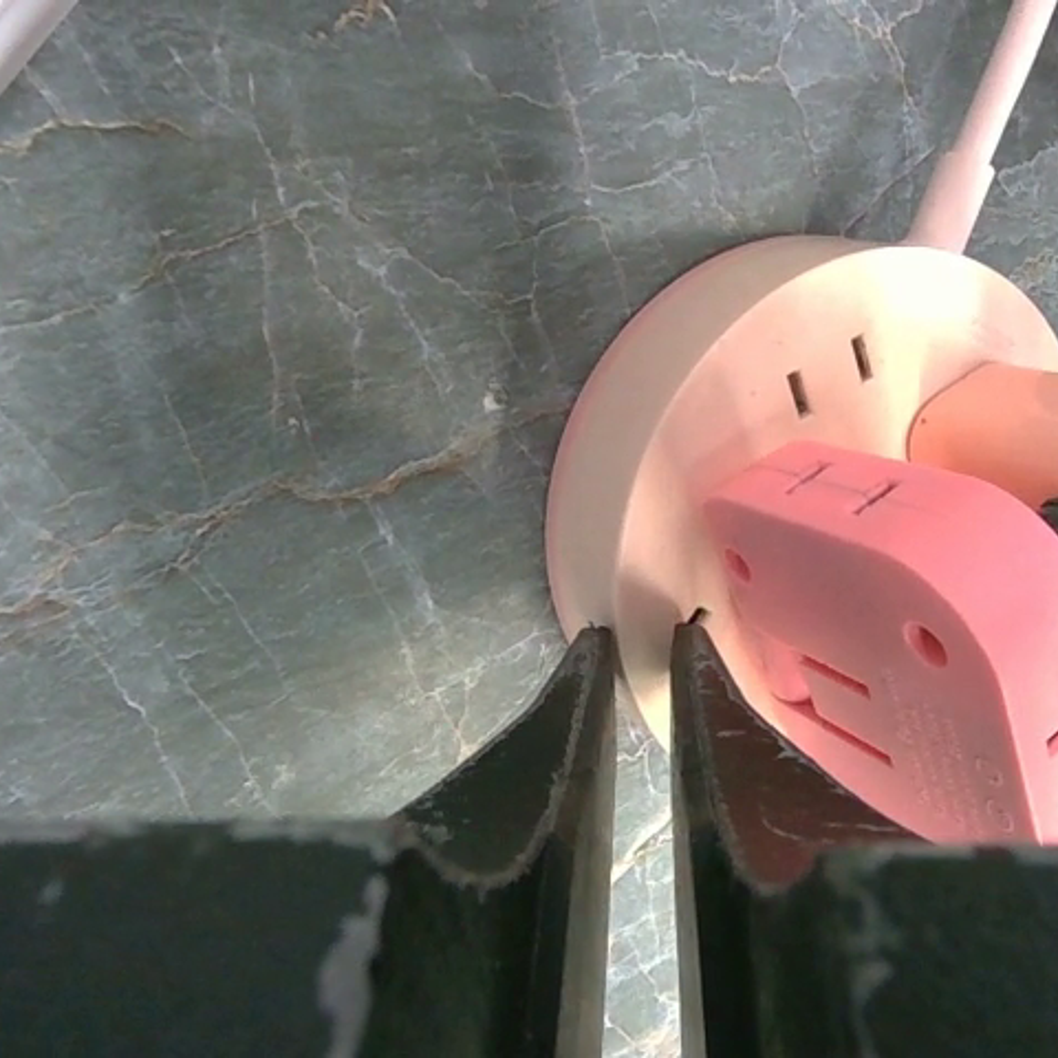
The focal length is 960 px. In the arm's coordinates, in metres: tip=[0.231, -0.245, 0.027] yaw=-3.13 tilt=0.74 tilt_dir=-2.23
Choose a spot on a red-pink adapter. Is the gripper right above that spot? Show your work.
Red-pink adapter: pixel (915, 640)
Going straight down, the gripper lands at: (571, 599)
Error right in the picture: about 0.011 m
Error up in the picture: about 0.018 m (measured in the arm's xy plane; from this camera angle, the point appears below the landing spot)
Picture right, in the arm's axes = (cos(yaw), sin(yaw)) = (cos(-3.13), sin(-3.13)) = (-1.000, -0.012)
Picture up, in the arm's axes = (-sin(yaw), cos(yaw)) = (0.012, -1.000)
Move = error right * picture right + error up * picture up = 0.011 * (-1.000, -0.012) + 0.018 * (0.012, -1.000) = (-0.011, -0.018) m
Target = tip + move = (0.231, -0.245) + (-0.011, -0.018) = (0.220, -0.263) m
Distance to move = sqrt((-0.011)^2 + (-0.018)^2) = 0.021 m
Lined up (within 0.02 m)? 0.021 >= 0.02, so no
